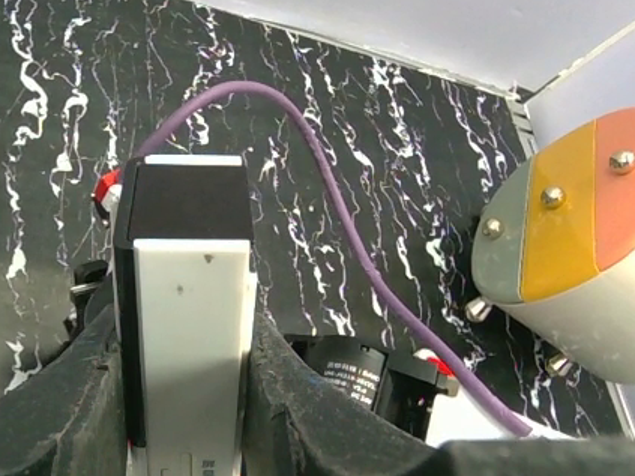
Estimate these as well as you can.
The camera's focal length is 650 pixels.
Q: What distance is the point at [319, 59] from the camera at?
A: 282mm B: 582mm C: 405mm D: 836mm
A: D: 836mm
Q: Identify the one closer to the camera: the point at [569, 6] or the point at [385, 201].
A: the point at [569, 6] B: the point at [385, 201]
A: B: the point at [385, 201]
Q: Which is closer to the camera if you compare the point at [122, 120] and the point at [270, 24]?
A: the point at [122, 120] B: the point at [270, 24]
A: A: the point at [122, 120]
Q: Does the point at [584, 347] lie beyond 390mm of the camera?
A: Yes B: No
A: A: Yes
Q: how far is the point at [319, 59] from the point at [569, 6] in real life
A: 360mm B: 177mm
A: A: 360mm
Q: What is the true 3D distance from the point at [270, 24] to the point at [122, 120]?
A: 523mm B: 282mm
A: B: 282mm
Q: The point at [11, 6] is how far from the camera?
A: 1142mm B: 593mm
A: B: 593mm
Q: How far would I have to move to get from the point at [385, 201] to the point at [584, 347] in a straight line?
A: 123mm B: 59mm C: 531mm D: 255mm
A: D: 255mm
